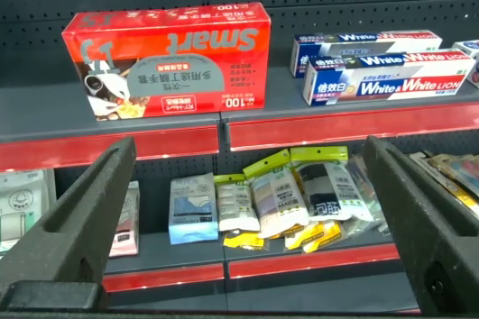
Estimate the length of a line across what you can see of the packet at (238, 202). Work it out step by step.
Real size ≈ 9.1 cm
Edges: (217, 205), (251, 201)
Size in the image = √((251 - 217)² + (205 - 201)²) = 34 px
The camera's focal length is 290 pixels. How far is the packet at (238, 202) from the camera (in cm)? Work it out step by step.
Depth = focal length × real size / size in the image = 290 × 9.1 / 34 = 77.6 cm
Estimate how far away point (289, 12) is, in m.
0.611
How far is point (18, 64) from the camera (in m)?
0.541
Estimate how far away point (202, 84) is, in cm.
39.5
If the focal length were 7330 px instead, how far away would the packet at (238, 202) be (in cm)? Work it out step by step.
Depth = focal length × real size / size in the image = 7330 × 9.1 / 34 = 1961.9 cm
